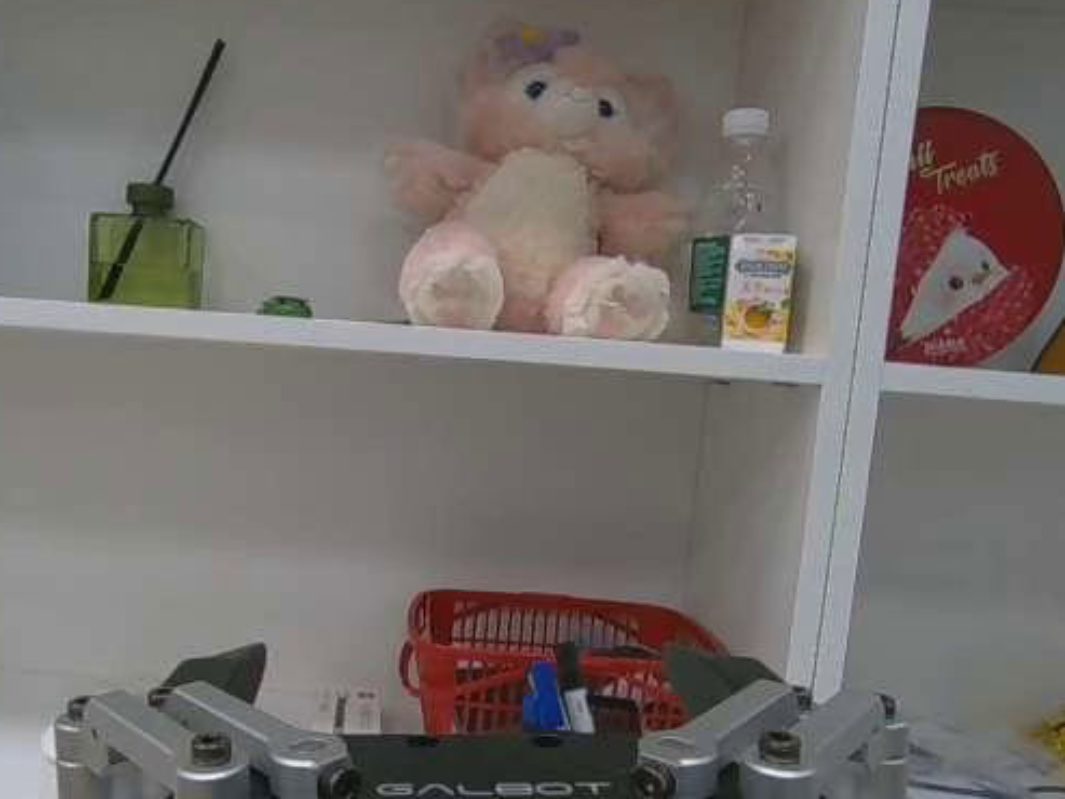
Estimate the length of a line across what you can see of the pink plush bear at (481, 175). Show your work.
True size ≈ 21.9 cm
Endpoints: (386, 169), (651, 188)
Size in the image = √((651 − 386)² + (188 − 169)²) = 266 px
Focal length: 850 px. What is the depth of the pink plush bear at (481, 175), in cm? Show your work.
Distance from the camera = focal length × true size / size in the image = 850 × 21.9 / 266 = 70.0 cm
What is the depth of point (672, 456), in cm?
78.4
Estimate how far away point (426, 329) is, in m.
0.536
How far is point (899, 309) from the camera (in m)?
0.688
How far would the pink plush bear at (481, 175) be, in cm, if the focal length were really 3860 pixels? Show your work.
Distance from the camera = focal length × true size / size in the image = 3860 × 21.9 / 266 = 317.8 cm
